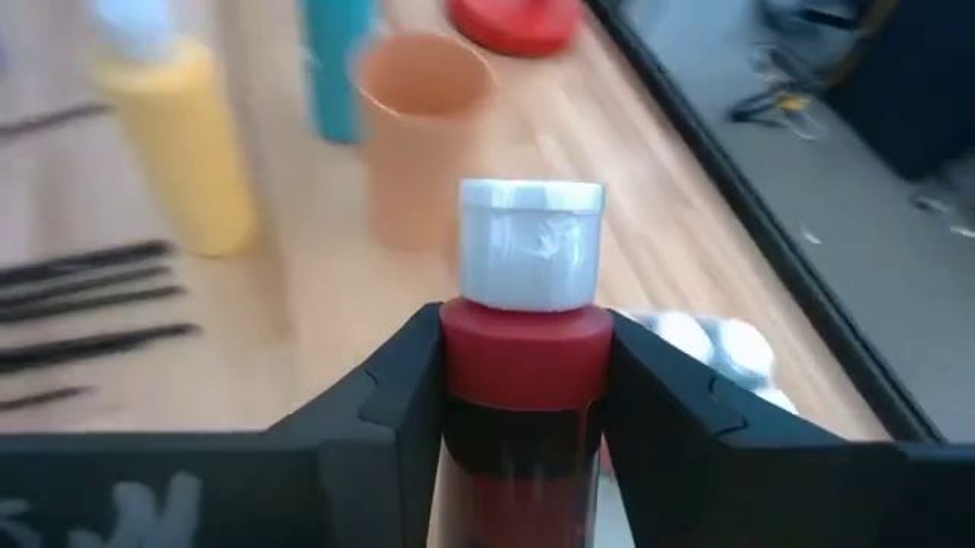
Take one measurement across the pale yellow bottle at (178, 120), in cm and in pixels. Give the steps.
Physical span ≈ 4.7 cm
Edge pixels: (134, 144), (223, 97)
Span in the image = √((223 - 134)² + (144 - 97)²) = 101 px
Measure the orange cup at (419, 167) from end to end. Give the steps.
Physical span ≈ 13.8 cm
Edge pixels: (415, 248), (428, 34)
Span in the image = √((428 - 415)² + (248 - 34)²) = 214 px
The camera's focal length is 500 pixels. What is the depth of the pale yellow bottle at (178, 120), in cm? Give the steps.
Distance = focal length × physical span / span in the image = 500 × 4.7 / 101 = 23.3 cm
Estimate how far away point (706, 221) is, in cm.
43.7
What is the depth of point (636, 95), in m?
0.512
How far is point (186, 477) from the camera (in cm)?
3.3
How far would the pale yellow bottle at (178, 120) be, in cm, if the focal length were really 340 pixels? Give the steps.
Distance = focal length × physical span / span in the image = 340 × 4.7 / 101 = 15.8 cm
